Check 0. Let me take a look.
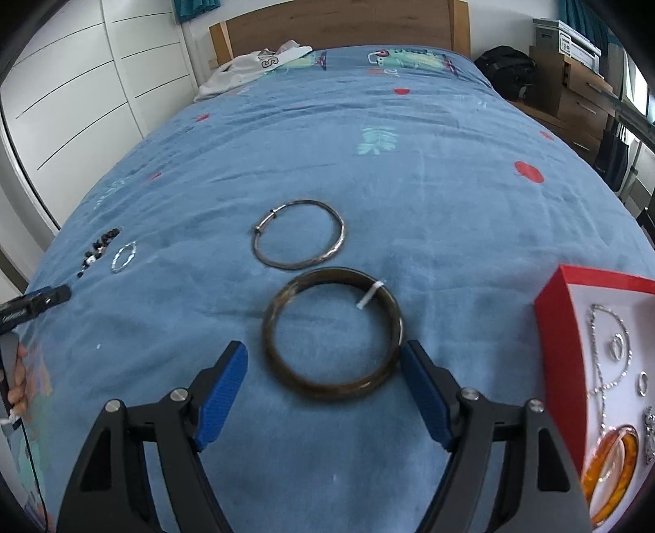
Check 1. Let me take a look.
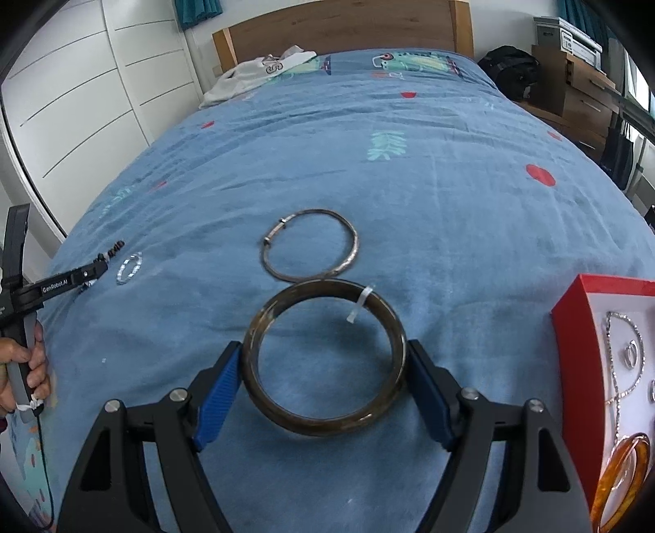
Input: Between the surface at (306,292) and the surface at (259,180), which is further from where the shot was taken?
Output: The surface at (259,180)
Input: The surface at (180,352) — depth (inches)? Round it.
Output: About 5 inches
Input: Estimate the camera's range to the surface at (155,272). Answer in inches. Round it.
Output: About 7 inches
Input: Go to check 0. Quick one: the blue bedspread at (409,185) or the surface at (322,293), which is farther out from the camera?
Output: The blue bedspread at (409,185)
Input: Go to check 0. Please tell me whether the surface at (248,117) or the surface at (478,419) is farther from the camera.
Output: The surface at (248,117)
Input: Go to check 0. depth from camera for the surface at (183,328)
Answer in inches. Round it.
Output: About 6 inches
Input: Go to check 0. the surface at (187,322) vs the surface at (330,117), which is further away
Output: The surface at (330,117)
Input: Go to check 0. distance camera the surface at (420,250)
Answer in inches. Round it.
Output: About 6 inches
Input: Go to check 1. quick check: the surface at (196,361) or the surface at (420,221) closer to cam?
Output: The surface at (196,361)
